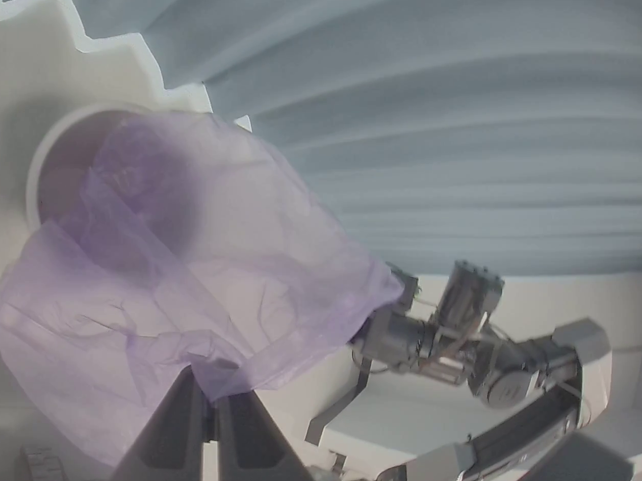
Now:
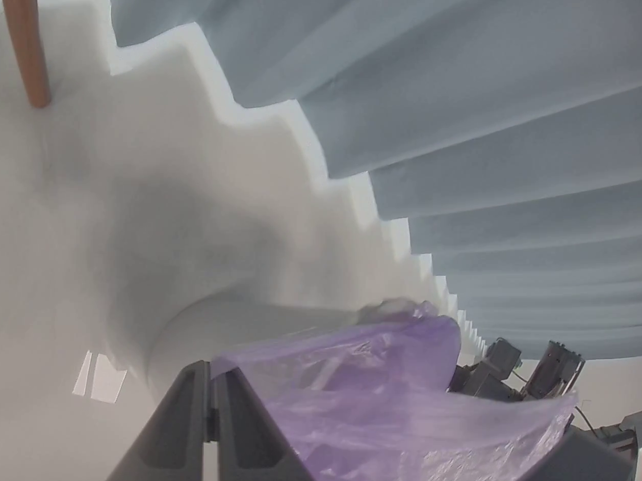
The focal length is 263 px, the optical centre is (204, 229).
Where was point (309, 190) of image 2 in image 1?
[151, 99]
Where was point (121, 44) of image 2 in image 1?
out of view
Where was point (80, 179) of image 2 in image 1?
out of view
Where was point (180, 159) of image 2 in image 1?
[45, 74]
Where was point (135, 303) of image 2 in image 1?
[13, 169]
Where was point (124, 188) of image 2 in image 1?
[5, 94]
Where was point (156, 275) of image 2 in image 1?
[27, 150]
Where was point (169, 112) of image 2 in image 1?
[38, 44]
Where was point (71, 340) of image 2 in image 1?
out of view
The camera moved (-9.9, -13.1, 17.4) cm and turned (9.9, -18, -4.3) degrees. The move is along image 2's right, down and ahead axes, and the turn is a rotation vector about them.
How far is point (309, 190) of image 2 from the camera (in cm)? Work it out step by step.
Match in image 1: (151, 99)
Lens distortion: too large to triangulate
Depth by eye ≈ 43.9 cm
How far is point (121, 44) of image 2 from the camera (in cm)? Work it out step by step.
Match in image 1: out of view, so can't triangulate
Depth by eye ≈ 29.0 cm
